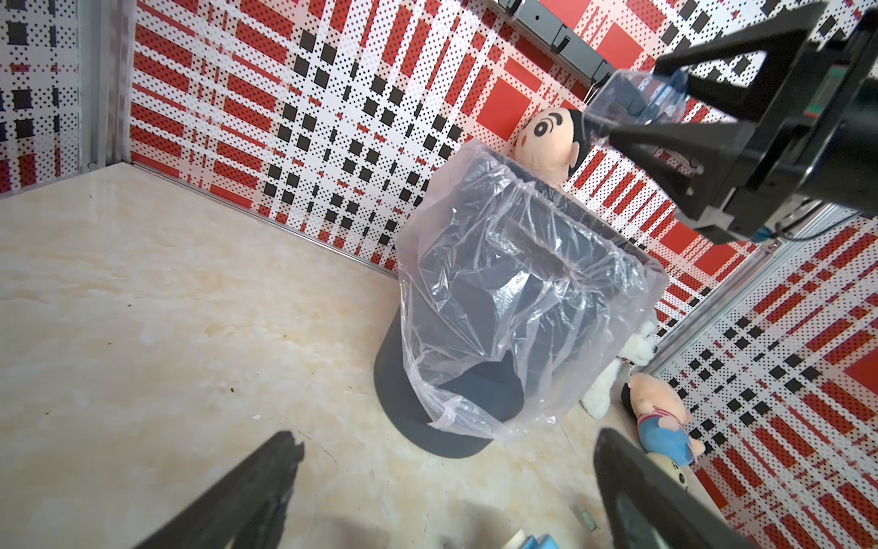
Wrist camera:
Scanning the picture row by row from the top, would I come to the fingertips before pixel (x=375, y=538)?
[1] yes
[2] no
[1]

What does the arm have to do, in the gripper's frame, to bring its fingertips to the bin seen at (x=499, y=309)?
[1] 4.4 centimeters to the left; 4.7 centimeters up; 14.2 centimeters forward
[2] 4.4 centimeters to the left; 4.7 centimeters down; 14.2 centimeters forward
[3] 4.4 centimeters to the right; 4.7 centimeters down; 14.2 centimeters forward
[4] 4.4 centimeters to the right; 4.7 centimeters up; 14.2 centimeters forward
[3]

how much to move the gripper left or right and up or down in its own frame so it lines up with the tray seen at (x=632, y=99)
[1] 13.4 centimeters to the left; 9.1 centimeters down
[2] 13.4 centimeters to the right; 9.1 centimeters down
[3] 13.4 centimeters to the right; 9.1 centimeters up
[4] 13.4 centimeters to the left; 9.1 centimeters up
[3]

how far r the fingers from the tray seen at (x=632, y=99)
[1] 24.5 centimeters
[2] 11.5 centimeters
[1]

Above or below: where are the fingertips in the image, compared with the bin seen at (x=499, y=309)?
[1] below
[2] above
[1]

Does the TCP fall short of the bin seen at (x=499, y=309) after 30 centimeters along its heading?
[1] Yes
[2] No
[2]

